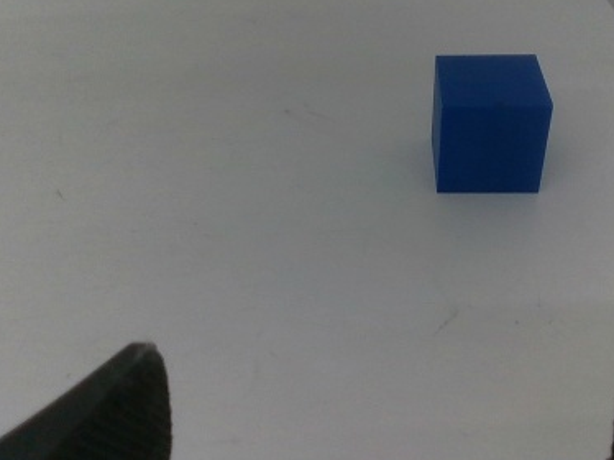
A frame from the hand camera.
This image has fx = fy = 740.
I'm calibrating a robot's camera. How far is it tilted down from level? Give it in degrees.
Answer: 41
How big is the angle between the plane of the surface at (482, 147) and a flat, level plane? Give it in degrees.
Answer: 89
